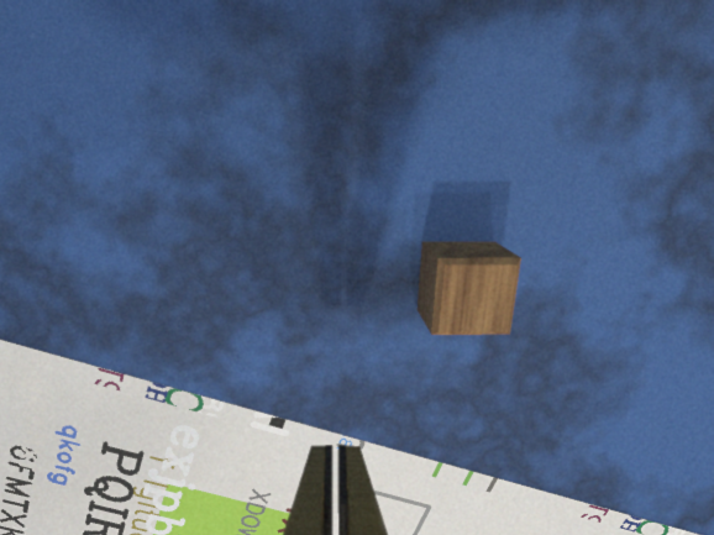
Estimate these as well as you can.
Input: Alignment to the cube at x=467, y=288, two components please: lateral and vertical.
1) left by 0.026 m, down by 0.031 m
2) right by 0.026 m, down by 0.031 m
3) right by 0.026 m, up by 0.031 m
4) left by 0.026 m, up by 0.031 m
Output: 3)
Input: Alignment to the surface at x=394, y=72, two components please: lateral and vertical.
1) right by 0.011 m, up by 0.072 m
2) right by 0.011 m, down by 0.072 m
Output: 1)
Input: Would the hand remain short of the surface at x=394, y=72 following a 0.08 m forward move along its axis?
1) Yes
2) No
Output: 2)
